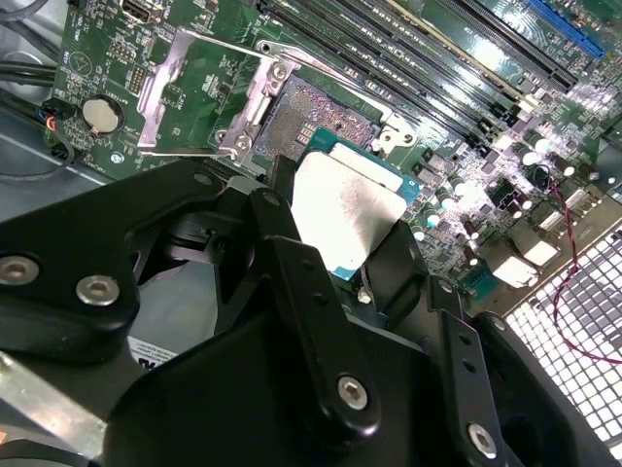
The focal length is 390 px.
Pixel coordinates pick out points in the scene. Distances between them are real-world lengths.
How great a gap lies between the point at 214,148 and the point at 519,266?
20.2 cm

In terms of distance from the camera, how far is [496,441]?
0.228 feet

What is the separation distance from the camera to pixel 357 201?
149 mm

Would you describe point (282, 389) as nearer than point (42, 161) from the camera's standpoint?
Yes

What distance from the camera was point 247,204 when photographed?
11.3 centimetres

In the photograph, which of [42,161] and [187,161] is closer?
[187,161]

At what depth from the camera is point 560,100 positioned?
0.211m

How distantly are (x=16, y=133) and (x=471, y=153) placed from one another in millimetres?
279

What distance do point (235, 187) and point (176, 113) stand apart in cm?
12.7

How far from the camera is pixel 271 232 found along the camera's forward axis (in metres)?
0.099

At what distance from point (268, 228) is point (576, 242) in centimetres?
21.4

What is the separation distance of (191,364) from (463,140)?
0.676ft

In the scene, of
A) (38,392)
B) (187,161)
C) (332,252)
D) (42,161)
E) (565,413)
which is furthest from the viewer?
(42,161)

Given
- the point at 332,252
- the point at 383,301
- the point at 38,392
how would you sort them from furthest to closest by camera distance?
1. the point at 332,252
2. the point at 383,301
3. the point at 38,392

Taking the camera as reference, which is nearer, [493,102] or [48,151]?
[493,102]

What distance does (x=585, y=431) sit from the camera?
8.6 centimetres

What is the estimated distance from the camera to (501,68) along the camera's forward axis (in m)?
0.202

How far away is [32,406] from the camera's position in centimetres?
6.0

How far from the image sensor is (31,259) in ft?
0.206

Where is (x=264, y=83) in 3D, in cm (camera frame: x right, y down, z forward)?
(-2.4, -7.9, 20.5)

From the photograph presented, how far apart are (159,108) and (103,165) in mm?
99

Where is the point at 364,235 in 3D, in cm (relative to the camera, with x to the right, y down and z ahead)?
(2.2, 0.2, 15.7)

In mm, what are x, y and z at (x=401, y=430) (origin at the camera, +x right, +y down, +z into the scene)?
(17, 37, 70)
